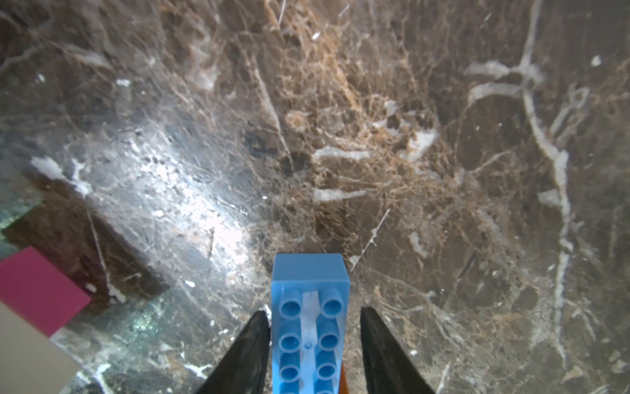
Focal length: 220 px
Aligning the claw with the light blue brick at pixel (x=308, y=273) in the gripper frame takes 0.3 centimeters left and 2.1 centimeters up.
In the gripper's forward direction, the gap from the tips to the light blue brick at pixel (x=308, y=273) measures 0.6 centimeters.
